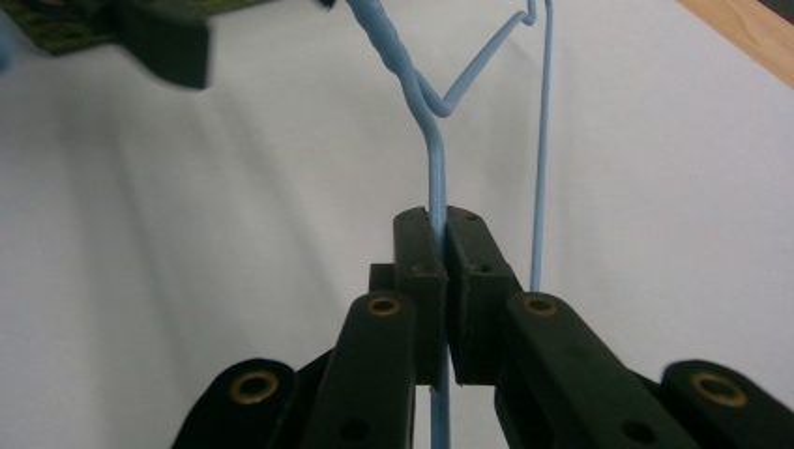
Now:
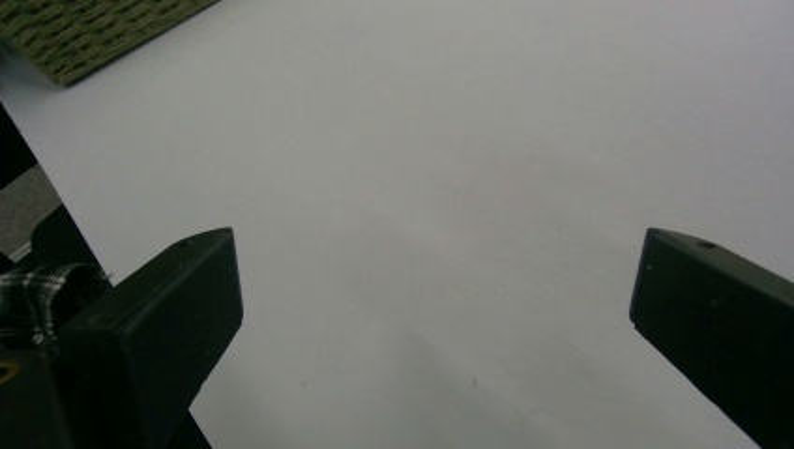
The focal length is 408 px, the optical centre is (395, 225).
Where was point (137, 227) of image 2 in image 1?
[44, 318]
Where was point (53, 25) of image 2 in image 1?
out of view
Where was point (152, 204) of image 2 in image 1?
[75, 290]
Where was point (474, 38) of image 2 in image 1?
[544, 211]
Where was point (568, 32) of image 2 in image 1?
[662, 259]
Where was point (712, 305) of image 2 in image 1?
on the gripper
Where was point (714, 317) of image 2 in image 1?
on the gripper
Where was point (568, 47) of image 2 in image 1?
[654, 285]
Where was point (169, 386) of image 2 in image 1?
on the gripper
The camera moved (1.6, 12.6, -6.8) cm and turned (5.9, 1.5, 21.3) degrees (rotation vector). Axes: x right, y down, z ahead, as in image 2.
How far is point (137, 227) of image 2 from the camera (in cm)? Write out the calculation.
In image 1: (44, 318)
Lens distortion: small
Corrected for the turn = (44, 318) rotated by (-5.9, -1.5, -21.3) degrees = (78, 499)
Shift in y = 499 - 227 = 272 px
Pixels from centre = 499 - 225 = 274 px
Depth = (focal length * move down - pixels from centre * move ahead) / shift = (408 * 12.6 - 274 * (-6.8)) / 272 = (5140.8 - (-1863.2)) / 272 = 7004 / 272 = 25.8 cm
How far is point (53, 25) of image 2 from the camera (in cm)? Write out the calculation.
In image 1: out of view, so can't triangulate
Depth by eye ~ 32.2 cm
